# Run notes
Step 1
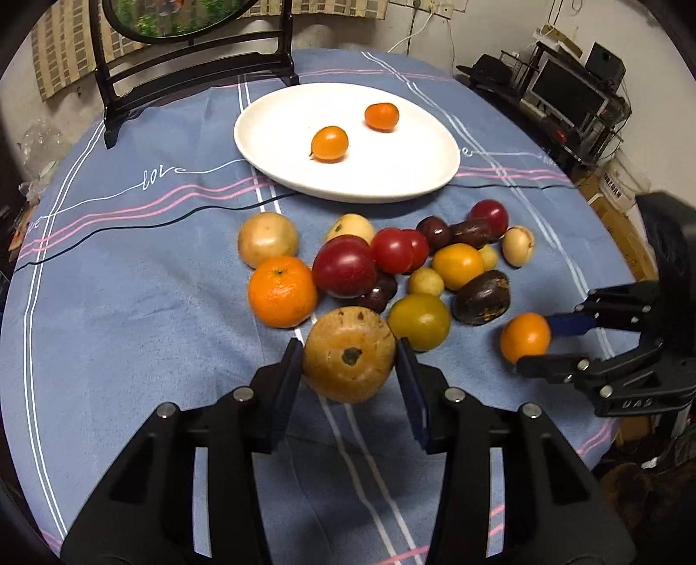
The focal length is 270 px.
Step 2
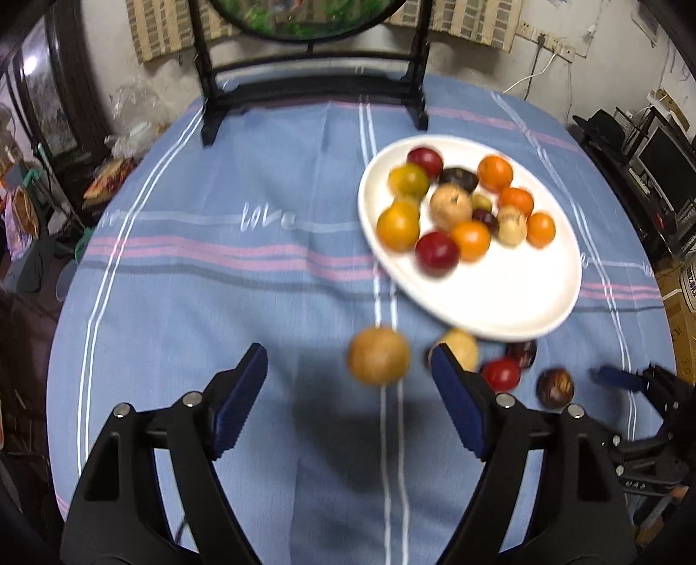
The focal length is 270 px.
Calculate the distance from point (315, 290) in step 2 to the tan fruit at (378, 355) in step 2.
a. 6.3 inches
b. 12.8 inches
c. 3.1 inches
c
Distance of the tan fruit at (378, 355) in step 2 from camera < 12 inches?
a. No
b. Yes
b
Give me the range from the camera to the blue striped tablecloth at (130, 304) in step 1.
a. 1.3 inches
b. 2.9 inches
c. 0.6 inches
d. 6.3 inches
d
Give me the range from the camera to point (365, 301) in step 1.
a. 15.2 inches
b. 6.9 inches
b
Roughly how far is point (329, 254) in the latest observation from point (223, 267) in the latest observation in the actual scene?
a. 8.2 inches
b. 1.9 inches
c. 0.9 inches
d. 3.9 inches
d
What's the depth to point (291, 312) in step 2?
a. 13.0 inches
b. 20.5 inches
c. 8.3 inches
c
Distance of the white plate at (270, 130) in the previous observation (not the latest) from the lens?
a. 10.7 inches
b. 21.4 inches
a
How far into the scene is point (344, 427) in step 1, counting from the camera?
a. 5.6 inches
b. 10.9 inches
a
